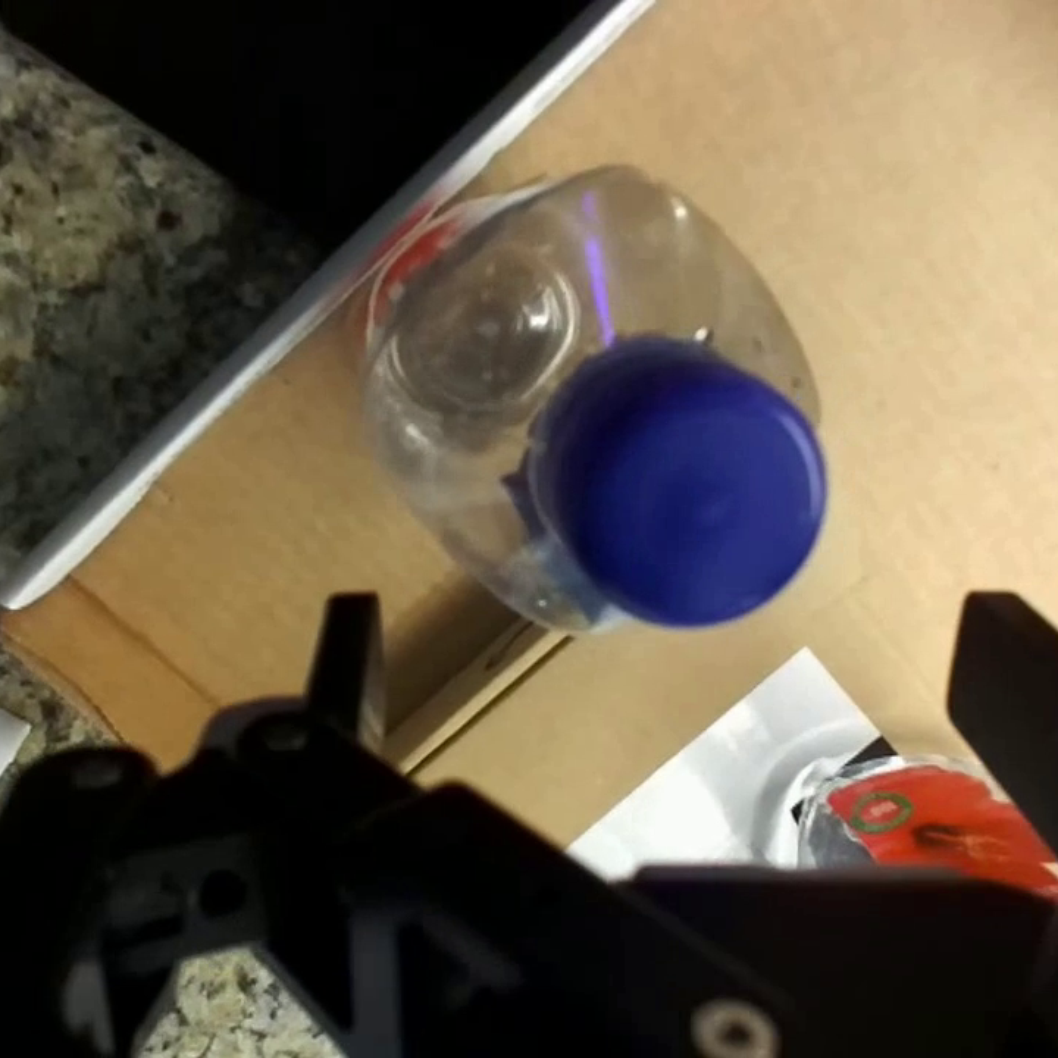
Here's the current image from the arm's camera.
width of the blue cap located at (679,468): 0.033 m
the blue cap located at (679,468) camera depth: 0.114 m
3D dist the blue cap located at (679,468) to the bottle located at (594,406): 0.012 m
